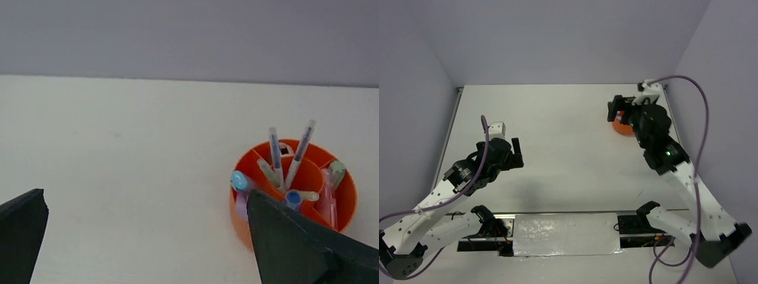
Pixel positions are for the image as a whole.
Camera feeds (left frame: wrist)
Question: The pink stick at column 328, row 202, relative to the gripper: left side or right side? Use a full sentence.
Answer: With respect to the fingers, the pink stick at column 328, row 202 is located on the right.

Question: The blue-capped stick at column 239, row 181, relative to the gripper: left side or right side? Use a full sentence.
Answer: With respect to the fingers, the blue-capped stick at column 239, row 181 is located on the right.

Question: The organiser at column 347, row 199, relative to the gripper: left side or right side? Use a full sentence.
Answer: With respect to the fingers, the organiser at column 347, row 199 is located on the right.

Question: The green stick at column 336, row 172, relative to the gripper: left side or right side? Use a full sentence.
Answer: With respect to the fingers, the green stick at column 336, row 172 is located on the right.

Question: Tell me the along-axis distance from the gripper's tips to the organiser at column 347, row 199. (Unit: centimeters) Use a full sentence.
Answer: Ignoring sideways offset, the organiser at column 347, row 199 is ahead of the fingertips along the gripper's pointing direction by 14.3 cm.

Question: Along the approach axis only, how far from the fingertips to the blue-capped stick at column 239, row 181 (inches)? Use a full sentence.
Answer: In the gripper's forward direction, the gap from the tips to the blue-capped stick at column 239, row 181 measures 6.2 in.

